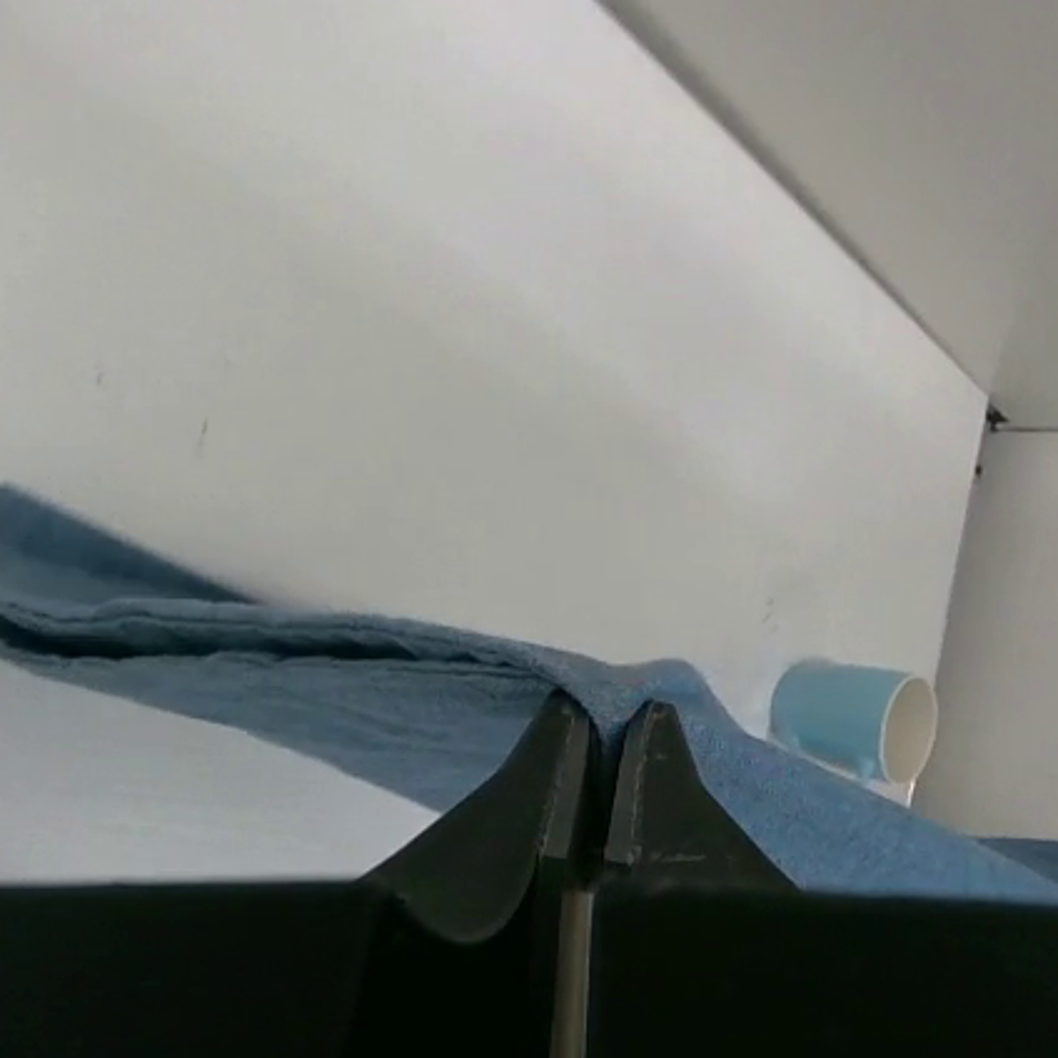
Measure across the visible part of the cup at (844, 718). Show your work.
True size ≈ 12.3 cm
Endpoints: (773, 706), (935, 734)
Size in the image = sqrt((935 - 773)^2 + (734 - 706)^2) = 164 px
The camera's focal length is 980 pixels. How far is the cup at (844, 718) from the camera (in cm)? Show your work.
Depth = focal length * true size / size in the image = 980 * 12.3 / 164 = 73.5 cm
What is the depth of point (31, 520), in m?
0.363
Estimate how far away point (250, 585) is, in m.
0.437
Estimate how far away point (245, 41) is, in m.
0.411
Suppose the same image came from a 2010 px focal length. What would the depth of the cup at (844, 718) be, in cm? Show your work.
Depth = focal length * true size / size in the image = 2010 * 12.3 / 164 = 150.8 cm
